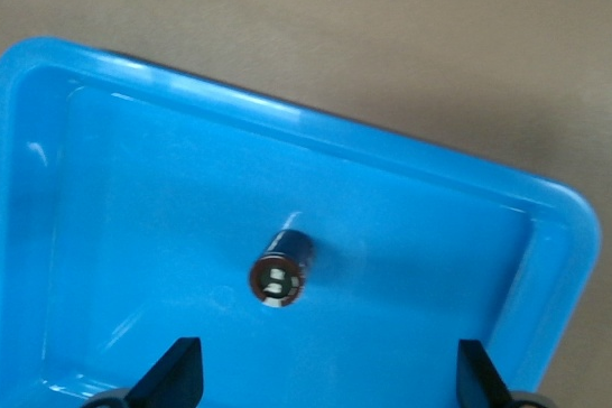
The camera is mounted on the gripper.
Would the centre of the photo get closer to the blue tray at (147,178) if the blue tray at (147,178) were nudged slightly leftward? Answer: no
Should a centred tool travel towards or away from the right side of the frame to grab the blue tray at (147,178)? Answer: away from
